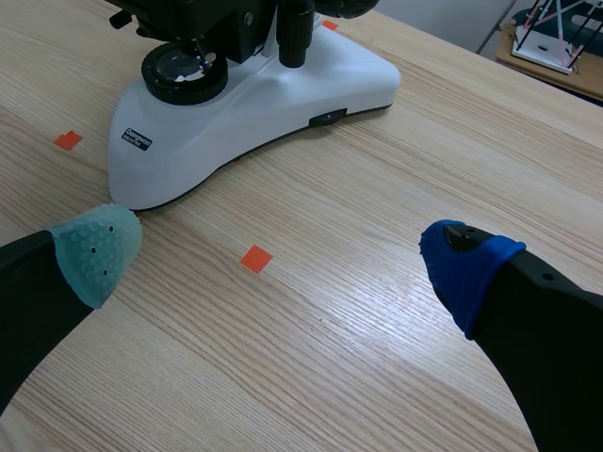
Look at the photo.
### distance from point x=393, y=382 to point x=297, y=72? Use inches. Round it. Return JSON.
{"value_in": 11}

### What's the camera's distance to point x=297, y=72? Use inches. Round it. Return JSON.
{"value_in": 13}

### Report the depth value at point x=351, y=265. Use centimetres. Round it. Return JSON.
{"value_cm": 30}

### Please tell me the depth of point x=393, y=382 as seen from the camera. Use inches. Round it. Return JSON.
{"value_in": 10}

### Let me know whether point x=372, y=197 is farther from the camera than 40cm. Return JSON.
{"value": false}

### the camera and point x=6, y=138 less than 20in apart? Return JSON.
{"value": true}

